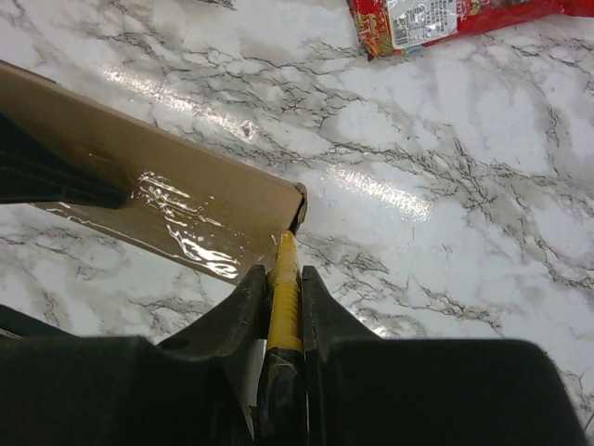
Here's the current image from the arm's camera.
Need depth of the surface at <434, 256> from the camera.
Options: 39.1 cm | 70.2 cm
39.1 cm
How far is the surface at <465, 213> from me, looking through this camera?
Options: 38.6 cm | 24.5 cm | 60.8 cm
38.6 cm
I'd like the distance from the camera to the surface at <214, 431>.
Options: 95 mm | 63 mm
63 mm
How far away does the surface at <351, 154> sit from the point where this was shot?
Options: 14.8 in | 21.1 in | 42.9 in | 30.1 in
14.8 in
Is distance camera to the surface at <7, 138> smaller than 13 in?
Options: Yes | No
Yes
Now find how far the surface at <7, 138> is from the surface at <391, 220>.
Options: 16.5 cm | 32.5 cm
32.5 cm
